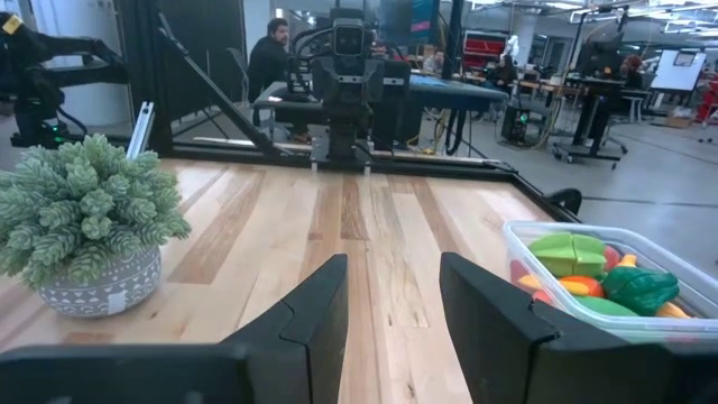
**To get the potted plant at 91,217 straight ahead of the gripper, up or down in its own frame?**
Down.

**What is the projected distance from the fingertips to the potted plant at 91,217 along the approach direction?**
14.9 cm.

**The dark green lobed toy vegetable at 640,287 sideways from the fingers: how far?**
Right 24.2 cm.

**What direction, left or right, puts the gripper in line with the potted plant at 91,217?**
Left.

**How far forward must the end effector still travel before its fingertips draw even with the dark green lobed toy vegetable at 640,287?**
18.5 cm.

